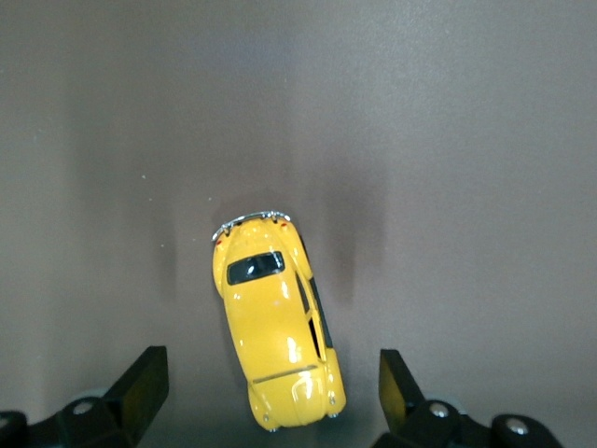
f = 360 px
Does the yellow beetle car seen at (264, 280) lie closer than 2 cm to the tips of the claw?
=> no
